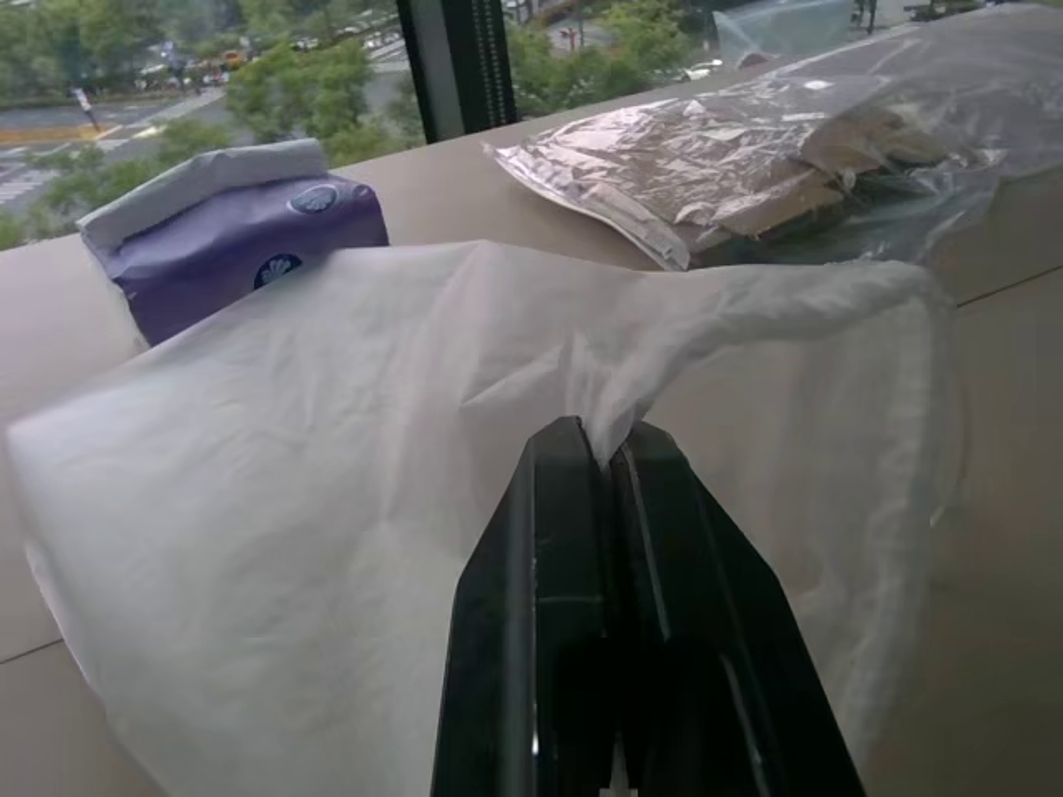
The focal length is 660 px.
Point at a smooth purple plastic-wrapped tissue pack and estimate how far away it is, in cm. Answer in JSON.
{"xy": [226, 226], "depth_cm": 29.6}
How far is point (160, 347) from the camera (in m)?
0.23
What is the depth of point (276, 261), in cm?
30.7
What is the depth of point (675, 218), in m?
0.33
